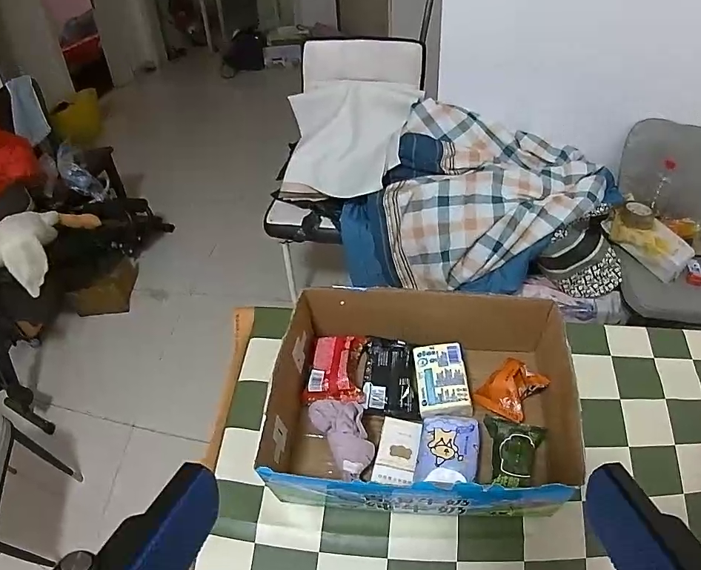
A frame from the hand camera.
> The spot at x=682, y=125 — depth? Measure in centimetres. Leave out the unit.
101
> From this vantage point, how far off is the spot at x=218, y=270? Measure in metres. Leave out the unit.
1.81
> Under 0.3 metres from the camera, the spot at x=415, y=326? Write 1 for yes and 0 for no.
0
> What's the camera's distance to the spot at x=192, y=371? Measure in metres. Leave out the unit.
1.49
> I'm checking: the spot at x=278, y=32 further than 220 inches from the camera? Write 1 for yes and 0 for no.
0
